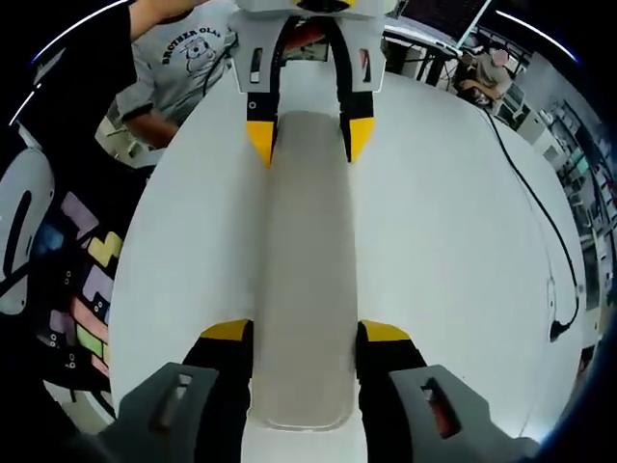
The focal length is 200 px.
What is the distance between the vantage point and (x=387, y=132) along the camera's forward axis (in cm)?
21.2

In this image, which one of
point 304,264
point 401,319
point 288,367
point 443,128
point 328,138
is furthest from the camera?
point 443,128

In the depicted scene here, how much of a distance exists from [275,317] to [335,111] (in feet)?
0.790

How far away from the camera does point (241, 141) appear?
200 mm

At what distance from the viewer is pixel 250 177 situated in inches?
7.03

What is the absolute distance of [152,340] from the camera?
0.115 m

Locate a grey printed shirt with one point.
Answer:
(182,59)

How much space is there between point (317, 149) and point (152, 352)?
214mm

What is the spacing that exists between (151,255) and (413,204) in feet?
0.804

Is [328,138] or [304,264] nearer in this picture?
[304,264]

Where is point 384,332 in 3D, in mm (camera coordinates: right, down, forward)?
(38, 50, 86)

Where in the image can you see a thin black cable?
(549,214)

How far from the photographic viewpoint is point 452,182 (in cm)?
18.6

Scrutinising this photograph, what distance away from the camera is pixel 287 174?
13.6 cm

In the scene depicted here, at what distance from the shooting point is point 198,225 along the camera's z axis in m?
0.158

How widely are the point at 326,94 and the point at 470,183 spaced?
23.2 centimetres

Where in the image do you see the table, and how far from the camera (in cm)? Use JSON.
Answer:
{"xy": [434, 240], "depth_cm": 15.6}

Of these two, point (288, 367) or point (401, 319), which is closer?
point (288, 367)

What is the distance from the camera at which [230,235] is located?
0.155 m

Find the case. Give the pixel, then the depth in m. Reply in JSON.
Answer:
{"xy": [307, 252], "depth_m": 0.111}

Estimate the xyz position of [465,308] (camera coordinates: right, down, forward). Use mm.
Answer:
(141, 68, 130)
